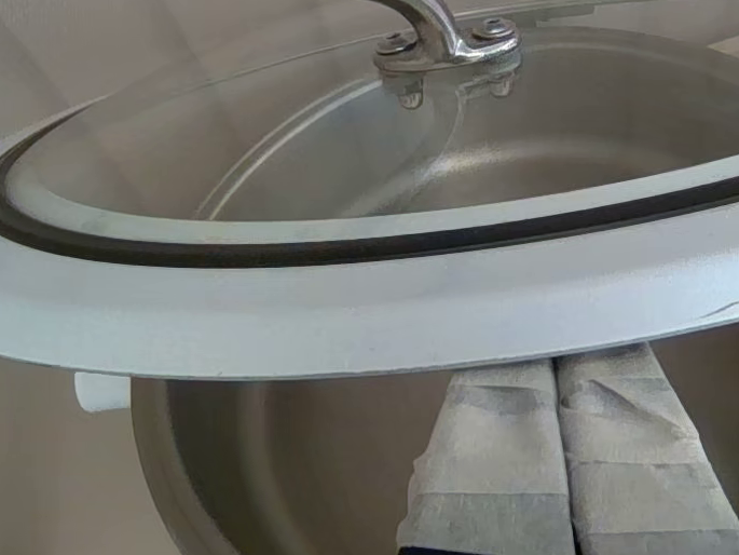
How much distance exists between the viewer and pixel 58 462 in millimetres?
431

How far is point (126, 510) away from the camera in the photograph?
39.9 cm

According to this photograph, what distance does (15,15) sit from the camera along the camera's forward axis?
399 mm

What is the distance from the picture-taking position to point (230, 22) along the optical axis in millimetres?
426

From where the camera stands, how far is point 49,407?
0.457 metres

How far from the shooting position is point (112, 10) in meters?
0.408
